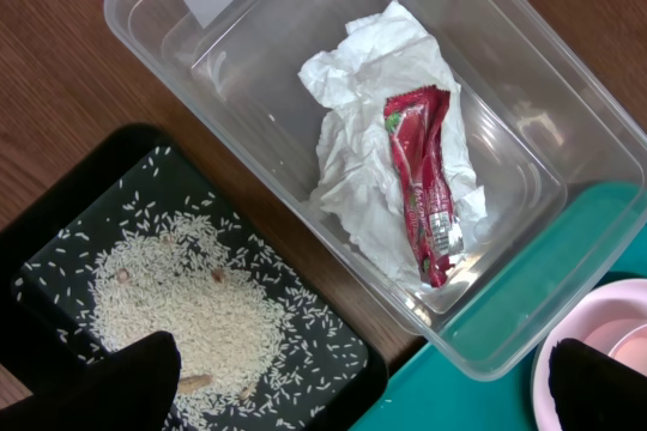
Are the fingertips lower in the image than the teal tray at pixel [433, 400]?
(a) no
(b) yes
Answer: a
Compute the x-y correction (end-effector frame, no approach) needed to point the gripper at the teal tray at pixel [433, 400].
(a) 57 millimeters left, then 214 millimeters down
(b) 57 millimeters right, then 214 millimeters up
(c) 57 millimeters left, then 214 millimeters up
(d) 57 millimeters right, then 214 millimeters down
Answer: d
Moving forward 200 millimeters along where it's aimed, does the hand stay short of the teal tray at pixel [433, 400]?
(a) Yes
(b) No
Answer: b
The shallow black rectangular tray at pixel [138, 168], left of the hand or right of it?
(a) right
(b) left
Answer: b
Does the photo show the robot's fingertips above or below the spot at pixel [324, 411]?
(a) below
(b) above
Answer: b
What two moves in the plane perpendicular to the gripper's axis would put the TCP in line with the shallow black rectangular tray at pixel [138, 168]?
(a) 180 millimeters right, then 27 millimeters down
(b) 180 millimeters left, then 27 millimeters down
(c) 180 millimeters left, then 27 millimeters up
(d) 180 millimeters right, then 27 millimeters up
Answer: b
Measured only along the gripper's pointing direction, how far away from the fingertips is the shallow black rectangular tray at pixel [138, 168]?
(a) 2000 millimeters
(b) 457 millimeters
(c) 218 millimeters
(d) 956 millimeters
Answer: c
